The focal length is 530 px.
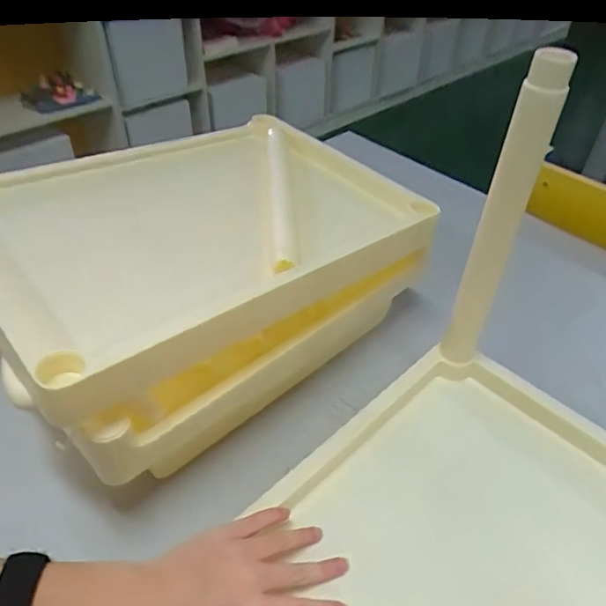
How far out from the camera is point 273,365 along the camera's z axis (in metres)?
0.548

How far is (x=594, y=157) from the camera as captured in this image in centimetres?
240.2

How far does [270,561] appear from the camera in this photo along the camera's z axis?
0.377m

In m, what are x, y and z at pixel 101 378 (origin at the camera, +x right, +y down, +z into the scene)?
(-0.144, 0.054, 0.382)

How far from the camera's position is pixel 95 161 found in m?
0.640

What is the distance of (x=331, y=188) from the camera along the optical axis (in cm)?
69.7

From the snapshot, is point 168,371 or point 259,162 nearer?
point 168,371

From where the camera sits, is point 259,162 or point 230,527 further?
point 259,162

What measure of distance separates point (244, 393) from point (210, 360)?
0.178ft

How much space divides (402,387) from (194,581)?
251 mm

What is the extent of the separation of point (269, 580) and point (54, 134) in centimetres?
181.1

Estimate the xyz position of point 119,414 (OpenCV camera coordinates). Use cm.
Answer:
(-15.8, 9.6, 45.9)

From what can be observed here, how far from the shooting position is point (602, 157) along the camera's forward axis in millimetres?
2407

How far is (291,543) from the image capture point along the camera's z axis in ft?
1.283

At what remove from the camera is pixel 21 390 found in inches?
16.43

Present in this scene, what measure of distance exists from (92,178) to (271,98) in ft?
7.320

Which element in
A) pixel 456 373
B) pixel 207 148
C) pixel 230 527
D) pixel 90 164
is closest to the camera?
pixel 230 527

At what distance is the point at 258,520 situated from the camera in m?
0.392

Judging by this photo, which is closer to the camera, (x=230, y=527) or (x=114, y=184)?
(x=230, y=527)

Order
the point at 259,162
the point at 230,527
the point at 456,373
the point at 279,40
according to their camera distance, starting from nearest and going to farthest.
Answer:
1. the point at 230,527
2. the point at 456,373
3. the point at 259,162
4. the point at 279,40

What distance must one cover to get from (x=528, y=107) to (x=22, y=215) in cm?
55.2

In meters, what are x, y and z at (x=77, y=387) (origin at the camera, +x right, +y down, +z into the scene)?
(-0.161, 0.060, 0.380)

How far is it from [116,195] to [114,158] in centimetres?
4.6
